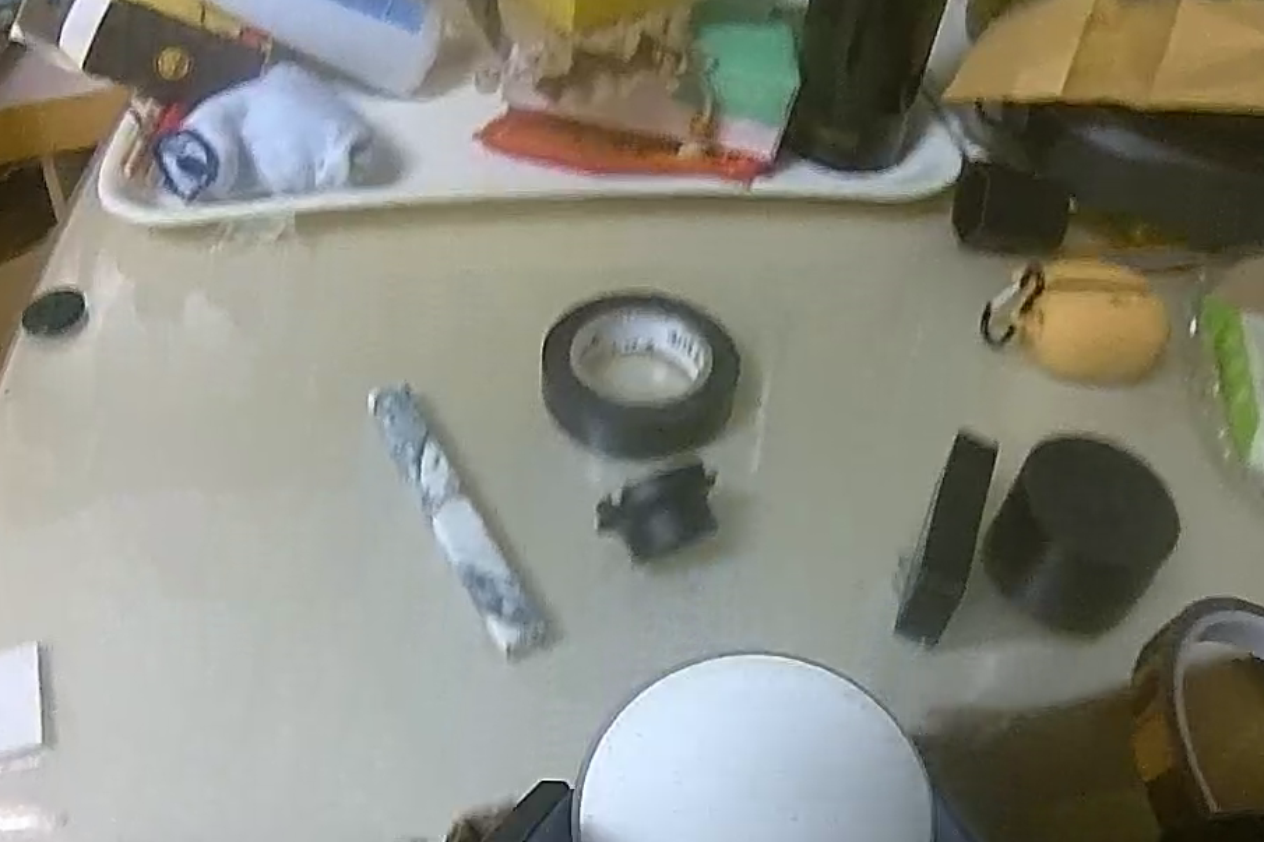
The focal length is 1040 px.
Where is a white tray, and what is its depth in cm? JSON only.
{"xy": [534, 182], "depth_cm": 42.7}
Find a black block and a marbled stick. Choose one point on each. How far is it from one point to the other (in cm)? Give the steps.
Black block: at (953, 535), depth ≈ 31.1 cm
Marbled stick: at (457, 521), depth ≈ 32.0 cm
Difference in the image plane ≈ 15.4 cm
Depth difference = 32.0 − 31.1 = 0.9 cm
Straight-line distance = √(difference in the image plane² + depth difference²) = √(15.4² + 0.9²) = 15.4 cm
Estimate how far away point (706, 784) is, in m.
0.142
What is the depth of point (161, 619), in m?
0.292
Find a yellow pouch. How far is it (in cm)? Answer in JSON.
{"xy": [1092, 319], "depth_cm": 40.1}
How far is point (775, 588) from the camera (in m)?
0.340
